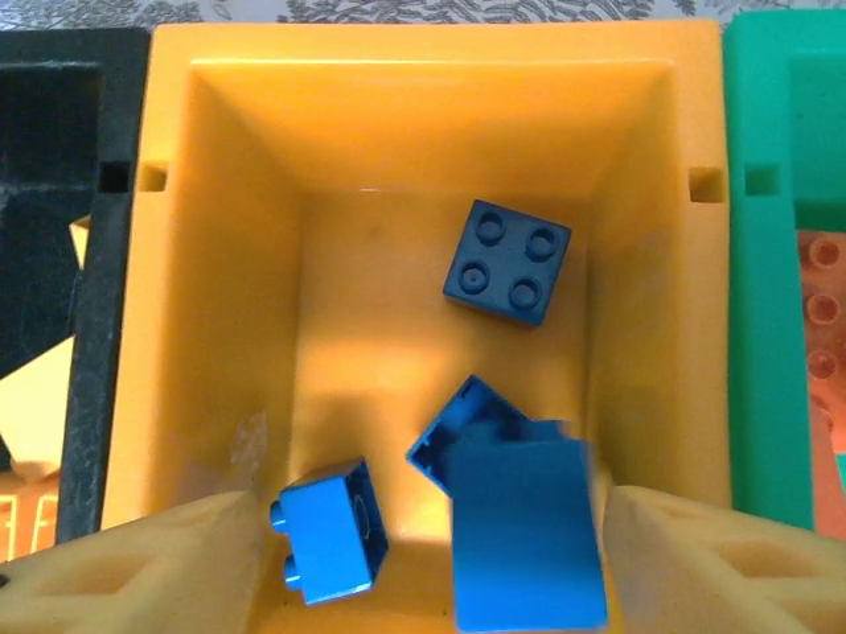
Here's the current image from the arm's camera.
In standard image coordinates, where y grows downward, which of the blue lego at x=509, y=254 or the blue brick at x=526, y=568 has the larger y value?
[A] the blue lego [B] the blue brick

B

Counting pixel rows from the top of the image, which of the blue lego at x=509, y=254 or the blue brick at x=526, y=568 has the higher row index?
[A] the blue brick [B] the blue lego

A

